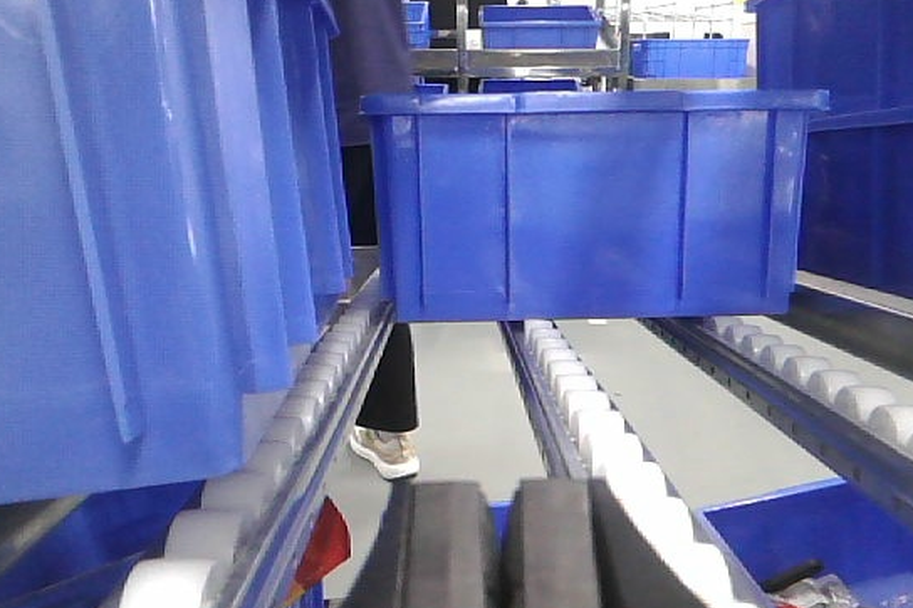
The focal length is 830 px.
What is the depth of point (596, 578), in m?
0.090
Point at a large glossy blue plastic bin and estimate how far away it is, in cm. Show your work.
Position in the image: (561, 204)
Edge pixels: (378, 209), (798, 200)
Apparent size = √((798 - 378)² + (209 - 200)²) = 420 px
Real size ≈ 32.0 cm
Distance = focal length × real size / apparent size = 830 × 32.0 / 420 = 63.2 cm
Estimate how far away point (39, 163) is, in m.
0.214
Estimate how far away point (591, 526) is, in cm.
9.8
